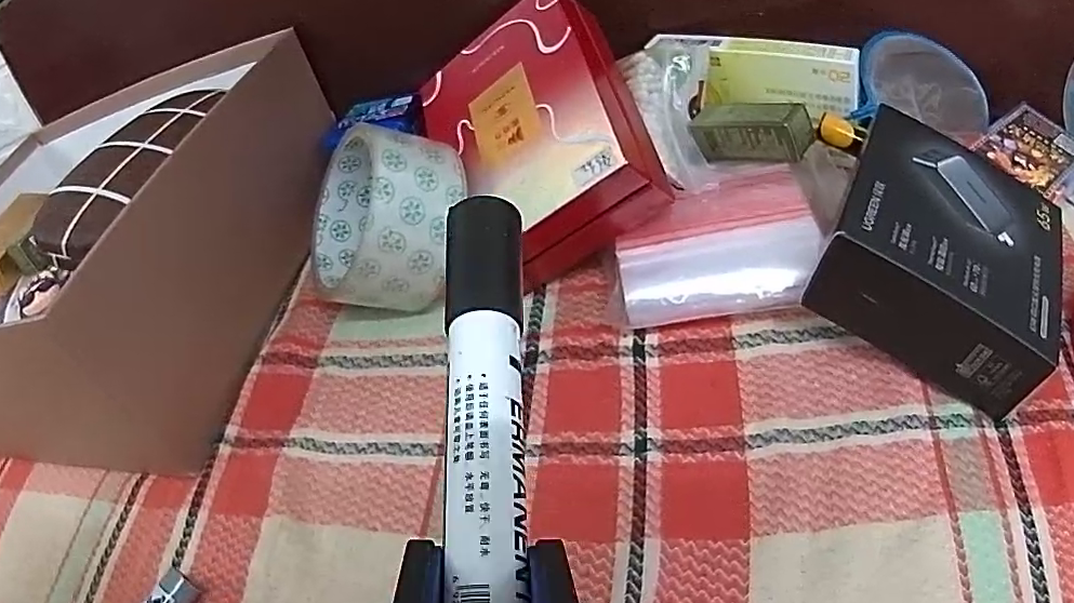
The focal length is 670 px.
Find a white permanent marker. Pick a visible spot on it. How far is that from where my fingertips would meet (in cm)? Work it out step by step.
Where the fingertips would meet: pixel (489, 570), depth ~ 12.9 cm
White permanent marker: pixel (481, 461), depth ~ 12.0 cm
Forward = object depth - fingertip depth = 12.0 - 12.9 = -0.9 cm
Right of the fingertips ~ -0.2 cm
Down from the fingertips ~ -2.3 cm
Straight-line distance = sqrt(forward**2 + right**2 + down**2) = sqrt((-0.9)**2 + (-0.2)**2 + (-2.3)**2) = 2.5 cm
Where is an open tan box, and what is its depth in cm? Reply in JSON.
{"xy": [77, 353], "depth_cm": 23.6}
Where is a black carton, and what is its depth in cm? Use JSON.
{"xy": [941, 259], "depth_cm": 19.1}
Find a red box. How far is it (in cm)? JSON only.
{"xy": [543, 136], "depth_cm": 27.5}
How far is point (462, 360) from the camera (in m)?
0.132
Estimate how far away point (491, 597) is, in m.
0.108
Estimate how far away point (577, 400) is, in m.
0.276
